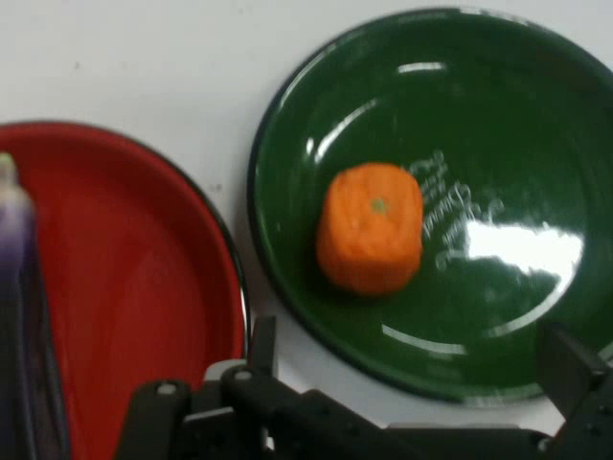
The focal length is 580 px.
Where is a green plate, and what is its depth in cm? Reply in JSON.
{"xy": [477, 100], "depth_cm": 35.2}
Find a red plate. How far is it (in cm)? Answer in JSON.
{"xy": [139, 256], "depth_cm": 32.3}
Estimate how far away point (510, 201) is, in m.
0.332
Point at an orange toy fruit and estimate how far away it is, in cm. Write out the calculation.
Pixel: (369, 232)
Opposite edges: (369, 163), (369, 294)
Apparent span = 294 - 163 = 131 px
Physical span ≈ 6.9 cm
Distance = focal length × physical span / apparent span = 580 × 6.9 / 131 = 30.5 cm
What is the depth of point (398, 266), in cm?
28.8
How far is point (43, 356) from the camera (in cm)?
29.2
